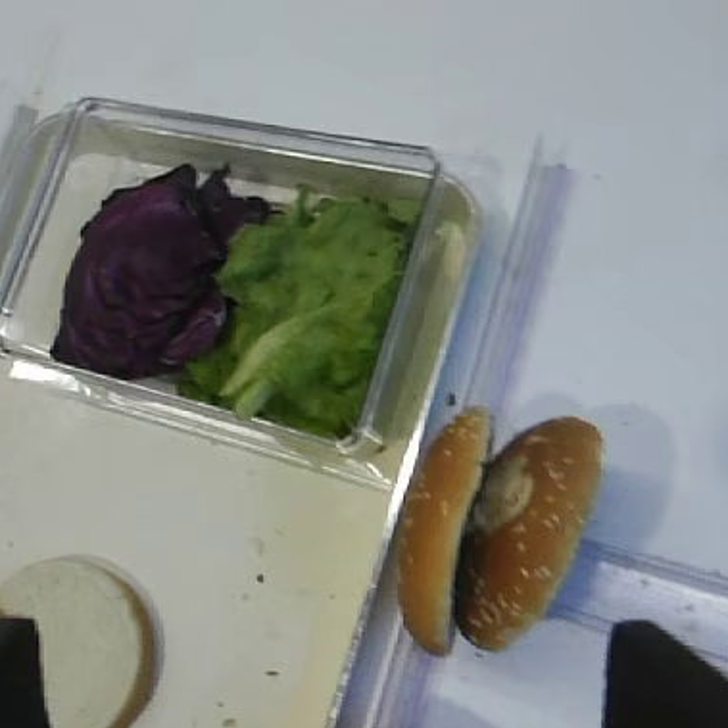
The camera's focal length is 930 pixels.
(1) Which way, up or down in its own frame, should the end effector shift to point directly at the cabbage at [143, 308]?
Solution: down
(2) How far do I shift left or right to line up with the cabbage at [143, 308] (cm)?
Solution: 8.2 cm to the left
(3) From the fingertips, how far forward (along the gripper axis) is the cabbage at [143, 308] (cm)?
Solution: 32.6 cm
